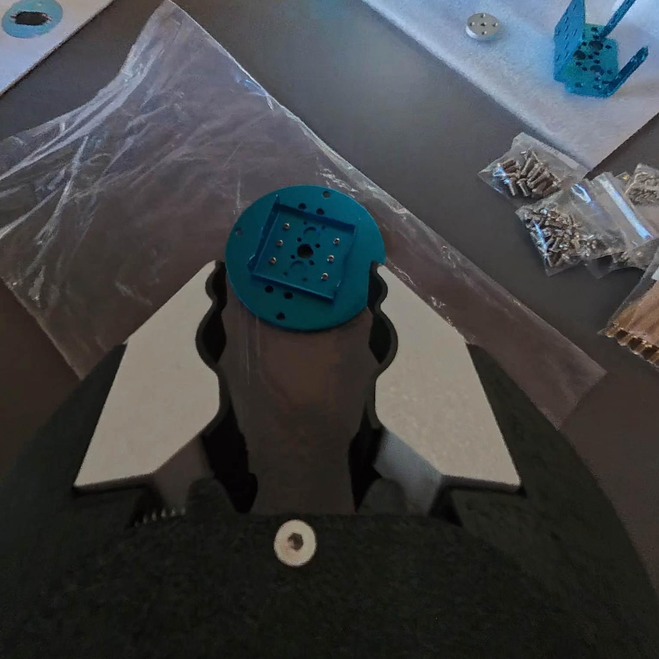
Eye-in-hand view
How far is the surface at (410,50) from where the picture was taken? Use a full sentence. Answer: In this image, the depth of the surface at (410,50) is roughly 21.4 cm.
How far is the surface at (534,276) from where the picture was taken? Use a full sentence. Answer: In this image, the depth of the surface at (534,276) is roughly 18.2 cm.
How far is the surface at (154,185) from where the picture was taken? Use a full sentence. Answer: In this image, the depth of the surface at (154,185) is roughly 17.9 cm.
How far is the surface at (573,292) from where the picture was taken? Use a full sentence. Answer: In this image, the depth of the surface at (573,292) is roughly 18.2 cm.
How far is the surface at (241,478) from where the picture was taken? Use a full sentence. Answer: In this image, the depth of the surface at (241,478) is roughly 15.0 cm.
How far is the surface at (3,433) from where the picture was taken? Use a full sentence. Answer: In this image, the depth of the surface at (3,433) is roughly 14.6 cm.
